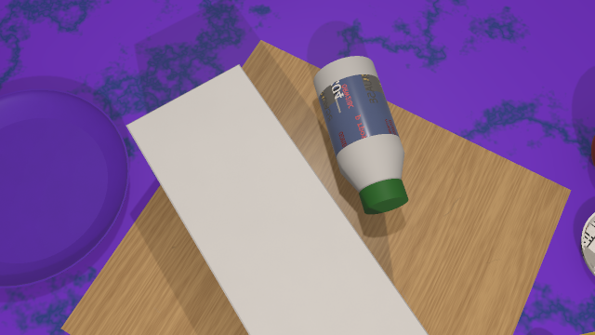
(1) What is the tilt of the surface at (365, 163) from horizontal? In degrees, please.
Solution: 35
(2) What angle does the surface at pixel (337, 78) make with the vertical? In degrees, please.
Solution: 63
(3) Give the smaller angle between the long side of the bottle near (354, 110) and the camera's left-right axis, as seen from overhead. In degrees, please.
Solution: 76
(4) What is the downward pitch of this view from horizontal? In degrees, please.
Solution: 69
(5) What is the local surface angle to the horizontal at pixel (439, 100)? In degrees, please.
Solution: 0
